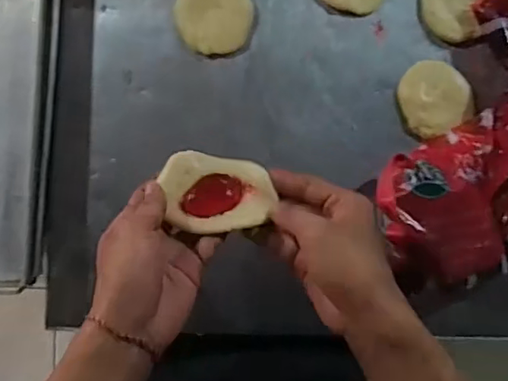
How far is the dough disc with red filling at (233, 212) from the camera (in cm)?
44.4
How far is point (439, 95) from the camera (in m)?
0.56
